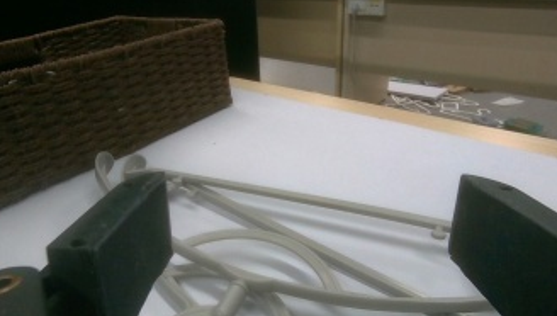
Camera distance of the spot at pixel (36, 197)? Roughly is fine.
15 in
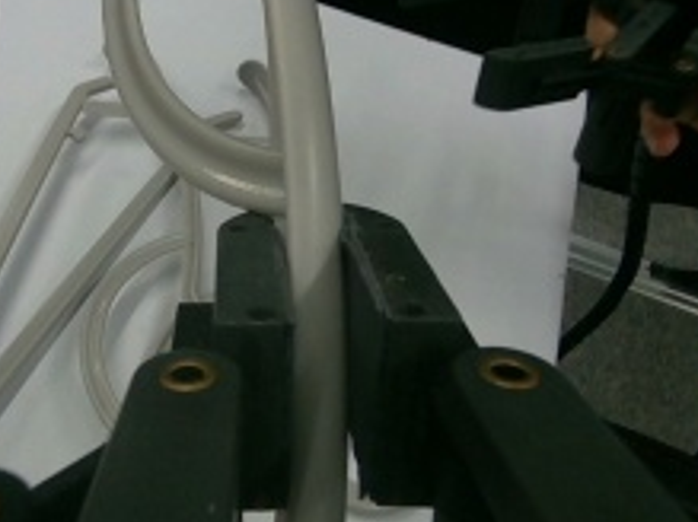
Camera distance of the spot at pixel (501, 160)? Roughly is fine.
19 in
